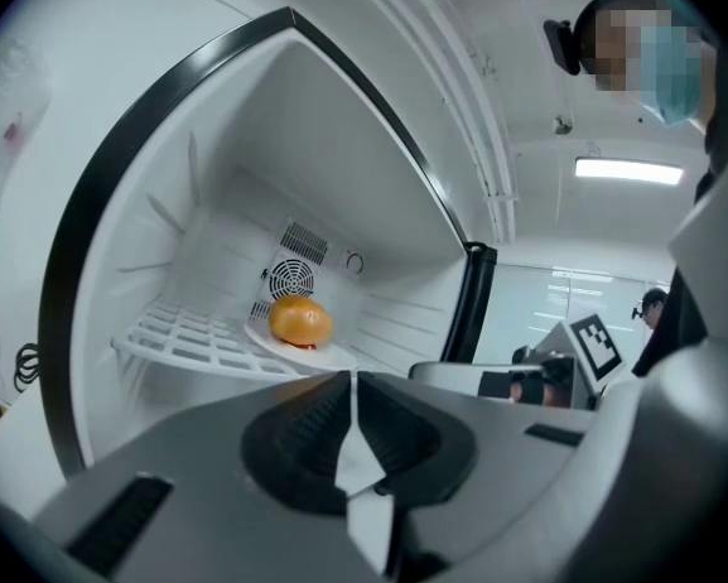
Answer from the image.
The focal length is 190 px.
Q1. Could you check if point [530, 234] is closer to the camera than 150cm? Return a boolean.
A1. False

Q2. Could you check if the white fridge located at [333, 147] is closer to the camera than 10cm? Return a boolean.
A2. False

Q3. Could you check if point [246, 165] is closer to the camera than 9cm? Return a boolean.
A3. False

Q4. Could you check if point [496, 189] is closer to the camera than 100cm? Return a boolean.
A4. False

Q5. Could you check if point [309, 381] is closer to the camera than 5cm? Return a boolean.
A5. False

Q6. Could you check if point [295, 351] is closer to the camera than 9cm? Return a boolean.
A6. False

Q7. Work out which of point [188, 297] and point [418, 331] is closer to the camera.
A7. Point [188, 297]

